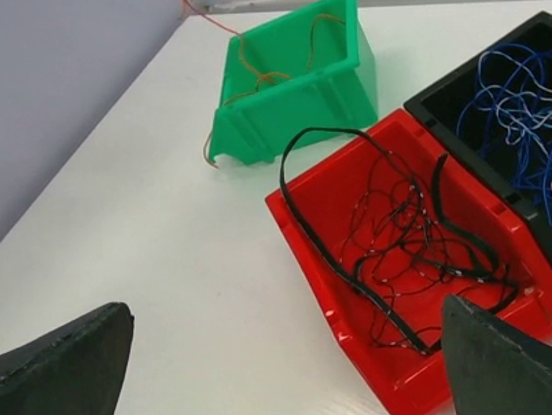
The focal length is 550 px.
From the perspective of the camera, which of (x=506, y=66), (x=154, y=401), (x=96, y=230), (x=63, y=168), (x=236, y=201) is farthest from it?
(x=63, y=168)

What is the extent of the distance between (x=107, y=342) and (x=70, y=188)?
63.6 cm

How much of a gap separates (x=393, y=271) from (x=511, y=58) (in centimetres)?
17.3

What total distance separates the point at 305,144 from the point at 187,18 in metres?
0.457

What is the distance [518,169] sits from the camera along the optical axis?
0.381 metres

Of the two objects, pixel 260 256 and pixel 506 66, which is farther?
pixel 260 256

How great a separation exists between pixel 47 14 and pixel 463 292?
25.54 inches

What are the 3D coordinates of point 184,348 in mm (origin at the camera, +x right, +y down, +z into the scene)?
(-77, 120, 457)

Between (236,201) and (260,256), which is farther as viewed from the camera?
(236,201)

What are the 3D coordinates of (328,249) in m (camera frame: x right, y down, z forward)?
(0.042, 0.033, 0.423)

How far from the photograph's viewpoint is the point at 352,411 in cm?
35.0

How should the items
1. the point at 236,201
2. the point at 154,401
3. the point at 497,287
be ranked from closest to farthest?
the point at 497,287 < the point at 154,401 < the point at 236,201

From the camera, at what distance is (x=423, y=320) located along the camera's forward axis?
36.0 centimetres

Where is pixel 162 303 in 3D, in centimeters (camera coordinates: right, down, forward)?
(-10.5, 8.9, 50.4)

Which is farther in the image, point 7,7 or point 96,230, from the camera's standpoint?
point 7,7

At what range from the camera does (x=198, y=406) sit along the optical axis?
1.354 ft

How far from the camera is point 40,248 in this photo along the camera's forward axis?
2.188 feet

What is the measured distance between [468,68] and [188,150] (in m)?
0.352

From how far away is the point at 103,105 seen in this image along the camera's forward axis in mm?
820

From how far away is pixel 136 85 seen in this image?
81.1cm

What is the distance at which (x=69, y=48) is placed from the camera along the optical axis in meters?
0.769

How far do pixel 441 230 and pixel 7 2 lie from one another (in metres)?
0.617

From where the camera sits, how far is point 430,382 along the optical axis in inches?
11.70
